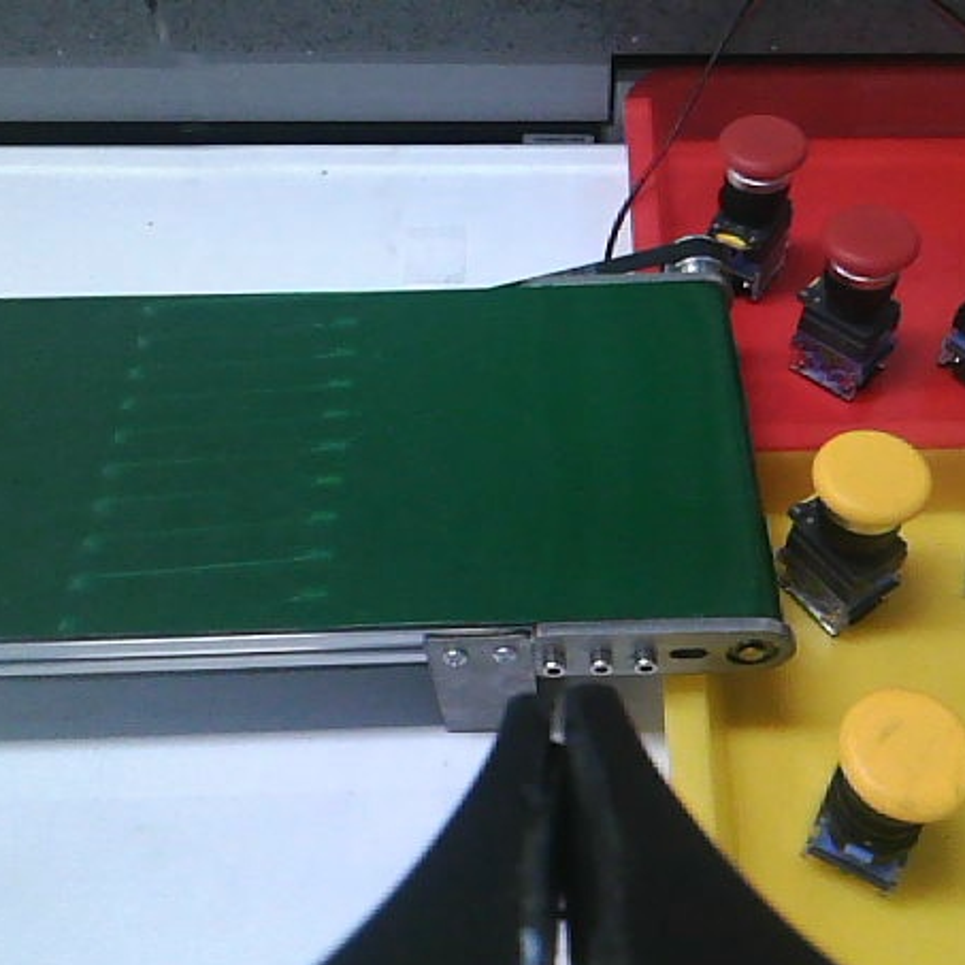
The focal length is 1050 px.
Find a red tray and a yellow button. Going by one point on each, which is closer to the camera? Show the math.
Red tray: at (946, 143), depth: about 56.6 cm
Yellow button: at (910, 755), depth: about 28.6 cm
Depths: 28.6 < 56.6
Closer: yellow button
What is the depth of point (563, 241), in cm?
53.0
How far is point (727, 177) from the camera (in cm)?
45.7
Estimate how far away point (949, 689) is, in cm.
37.8
